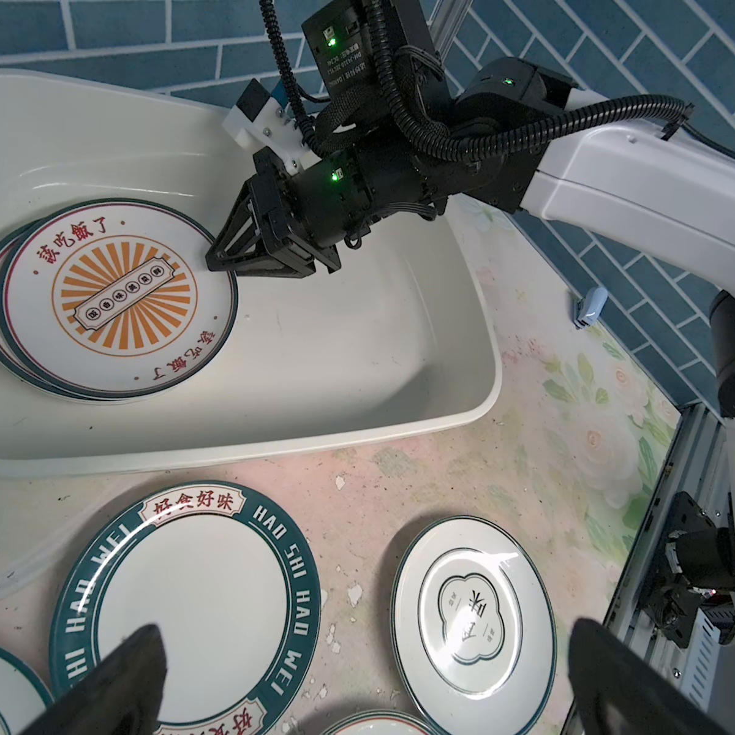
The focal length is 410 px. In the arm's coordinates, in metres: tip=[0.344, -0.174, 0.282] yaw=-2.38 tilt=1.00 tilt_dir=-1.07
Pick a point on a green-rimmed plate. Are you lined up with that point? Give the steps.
Green-rimmed plate: pixel (203, 562)
Where the gripper would land if lowered straight down: (227, 639)
Error right in the picture ≈ -0.026 m
Error up in the picture ≈ 0.050 m
Picture right, in the arm's axes = (cos(yaw), sin(yaw)) = (cos(-2.38), sin(-2.38)) = (-0.724, -0.690)
Picture up, in the arm's axes = (-sin(yaw), cos(yaw)) = (0.690, -0.724)
Move = error right * picture right + error up * picture up = -0.026 * (-0.724, -0.690) + 0.050 * (0.690, -0.724) = (0.053, -0.018) m
New position = tip + move = (0.344, -0.174) + (0.053, -0.018) = (0.397, -0.192) m
Length of the move = sqrt(0.053^2 + (-0.018)^2) = 0.056 m
Lined up (within 0.02 m)? 0.056 >= 0.02, so no
